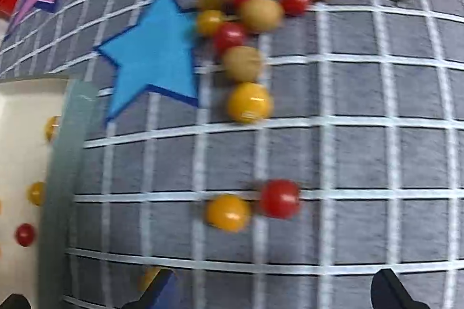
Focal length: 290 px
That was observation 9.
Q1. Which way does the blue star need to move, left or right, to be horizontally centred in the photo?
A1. right

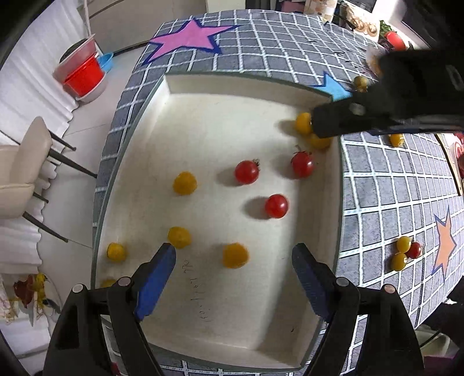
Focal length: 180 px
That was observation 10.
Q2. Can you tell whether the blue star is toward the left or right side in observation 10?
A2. right

